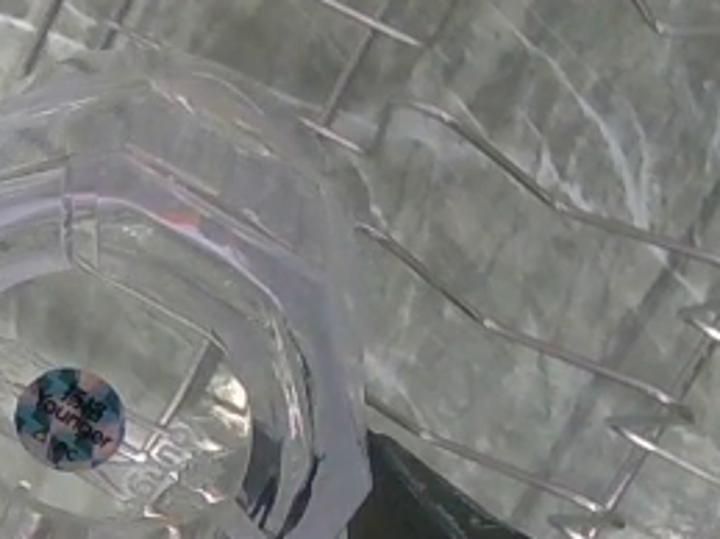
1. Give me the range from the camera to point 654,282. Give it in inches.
12.2 inches
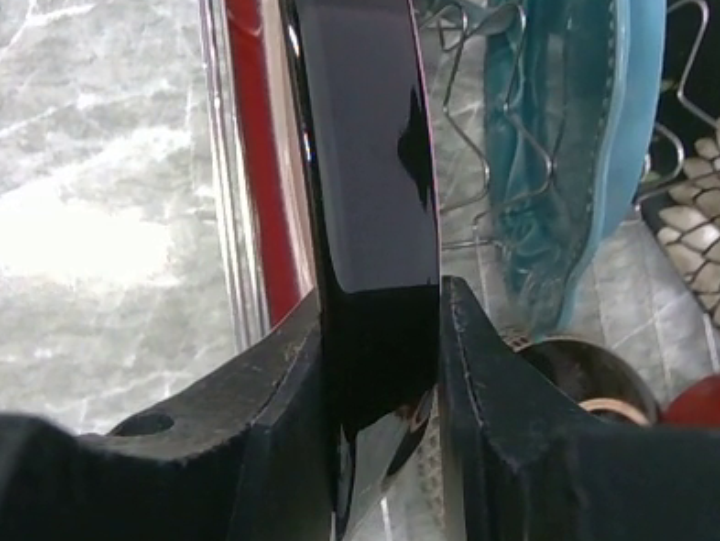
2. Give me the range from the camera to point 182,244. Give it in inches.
13.3 inches
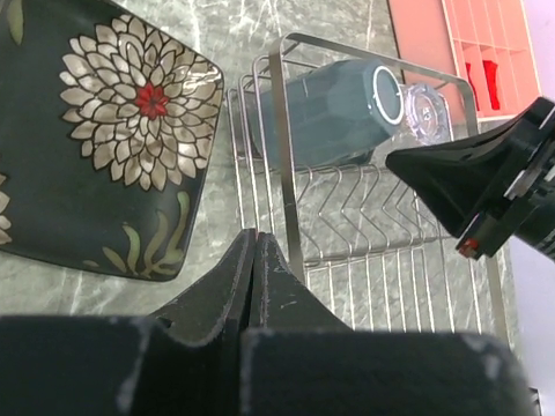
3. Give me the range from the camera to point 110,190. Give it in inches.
13.1 inches
